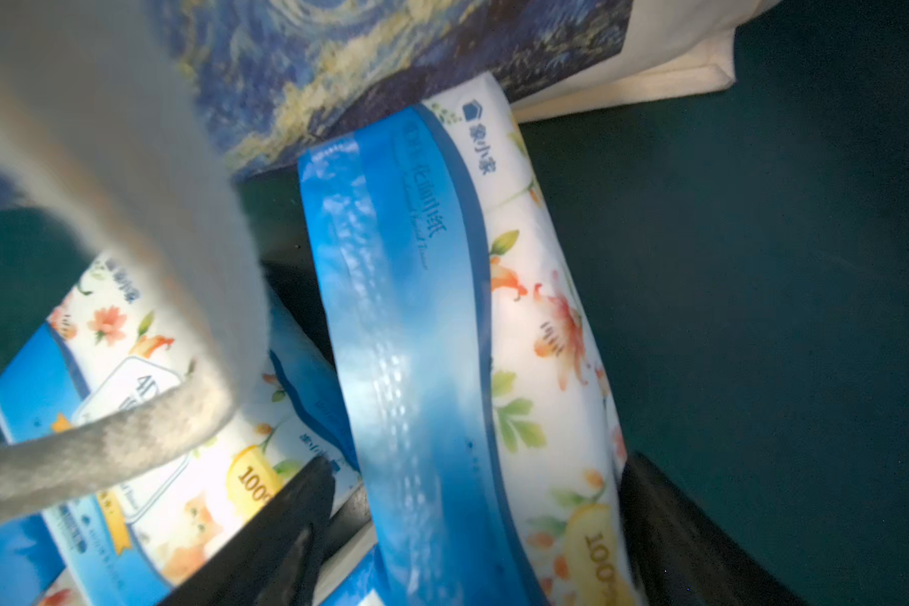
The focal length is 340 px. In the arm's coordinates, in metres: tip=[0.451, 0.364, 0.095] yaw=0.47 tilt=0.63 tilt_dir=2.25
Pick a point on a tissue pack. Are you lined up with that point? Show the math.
Tissue pack: pixel (429, 313)
Going straight down, the gripper lands at: (467, 487)
Error right in the picture ≈ -0.007 m
Error up in the picture ≈ 0.044 m
Picture right, in the arm's axes = (cos(yaw), sin(yaw)) = (cos(0.47), sin(0.47)) = (0.892, 0.453)
Picture up, in the arm's axes = (-sin(yaw), cos(yaw)) = (-0.453, 0.892)
Move = error right × picture right + error up × picture up = -0.007 × (0.892, 0.453) + 0.044 × (-0.453, 0.892) = (-0.026, 0.036) m
New position = tip + move = (0.451, 0.364) + (-0.026, 0.036) = (0.425, 0.400) m
Distance to move = √((-0.026)² + 0.036²) = 0.044 m
Lined up (within 0.02 m)? 0.044 ≥ 0.02, so no
